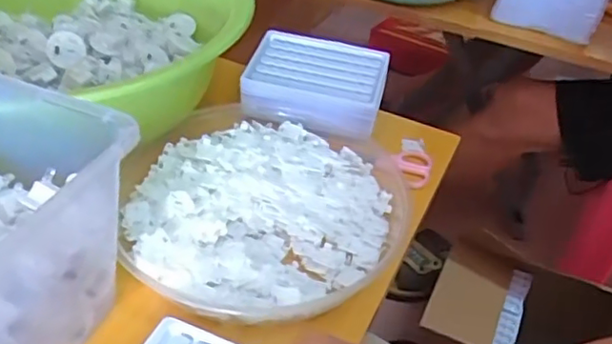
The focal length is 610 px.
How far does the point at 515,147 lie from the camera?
951mm

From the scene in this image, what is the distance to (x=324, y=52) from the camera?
24.78 inches

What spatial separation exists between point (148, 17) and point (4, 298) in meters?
0.441

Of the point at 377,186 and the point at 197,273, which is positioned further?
the point at 377,186

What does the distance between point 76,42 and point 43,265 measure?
287mm

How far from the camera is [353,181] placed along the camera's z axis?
529 mm

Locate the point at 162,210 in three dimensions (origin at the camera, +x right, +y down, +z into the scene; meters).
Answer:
(-0.111, 0.030, 0.480)

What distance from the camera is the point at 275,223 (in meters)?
0.488

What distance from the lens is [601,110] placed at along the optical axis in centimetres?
78.8

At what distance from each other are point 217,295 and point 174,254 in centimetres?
4.6

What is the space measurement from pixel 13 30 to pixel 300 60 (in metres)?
0.286

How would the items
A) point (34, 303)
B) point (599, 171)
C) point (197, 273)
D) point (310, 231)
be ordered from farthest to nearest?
point (599, 171) > point (310, 231) > point (197, 273) > point (34, 303)

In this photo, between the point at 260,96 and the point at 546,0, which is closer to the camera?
the point at 260,96

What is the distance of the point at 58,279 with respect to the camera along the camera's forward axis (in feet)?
1.148

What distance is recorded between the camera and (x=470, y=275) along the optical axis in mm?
941

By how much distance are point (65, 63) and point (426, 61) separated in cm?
115.9

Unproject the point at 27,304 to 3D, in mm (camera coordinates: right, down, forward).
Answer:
(-150, 71, 334)

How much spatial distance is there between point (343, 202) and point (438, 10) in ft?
1.365

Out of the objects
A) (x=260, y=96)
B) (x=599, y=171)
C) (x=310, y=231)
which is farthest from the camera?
(x=599, y=171)

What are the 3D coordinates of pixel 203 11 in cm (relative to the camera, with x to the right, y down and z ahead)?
(-10.8, -16.9, 65.9)

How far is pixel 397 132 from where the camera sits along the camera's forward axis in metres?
0.640

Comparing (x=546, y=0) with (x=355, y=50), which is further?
(x=546, y=0)

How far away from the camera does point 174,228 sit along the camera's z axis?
0.465 m
